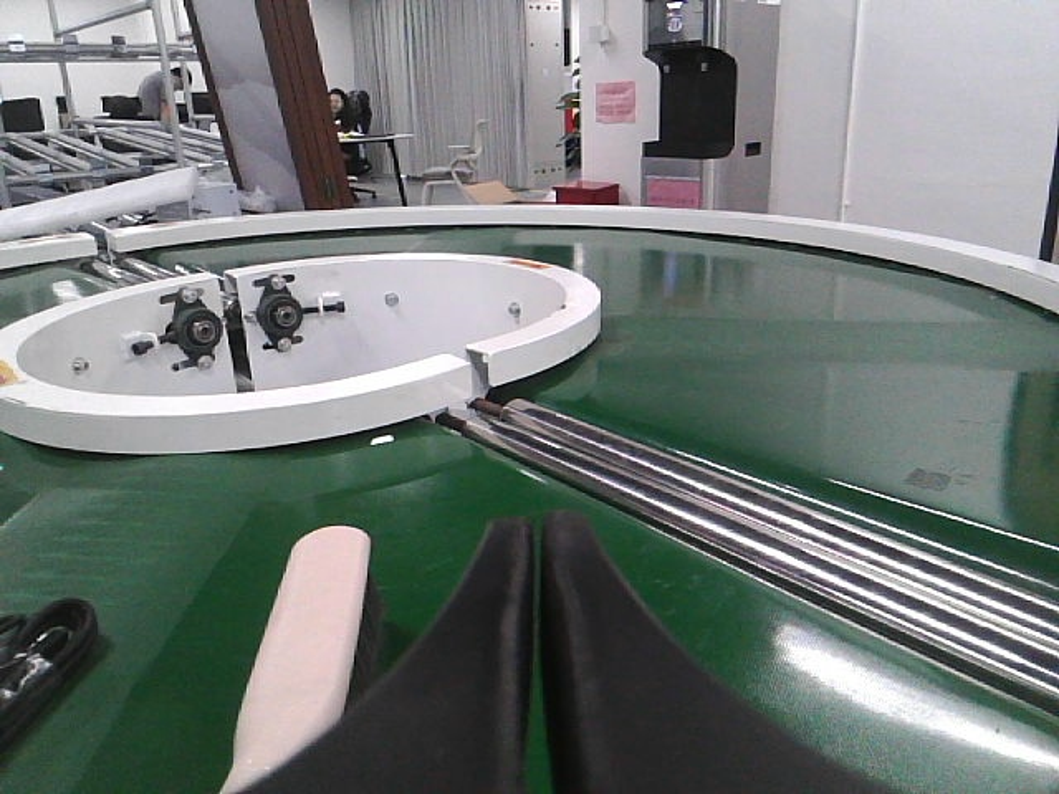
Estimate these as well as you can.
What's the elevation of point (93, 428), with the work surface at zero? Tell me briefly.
It's 2.6 cm up.

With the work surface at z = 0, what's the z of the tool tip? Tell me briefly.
The tips are 19.1 cm up.

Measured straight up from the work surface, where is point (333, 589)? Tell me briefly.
Its height is 5.8 cm.

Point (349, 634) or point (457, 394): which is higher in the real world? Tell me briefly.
Point (349, 634) is higher.

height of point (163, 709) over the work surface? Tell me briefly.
Its height is 0.0 cm.

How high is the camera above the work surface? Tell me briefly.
The camera is at 25.9 cm.

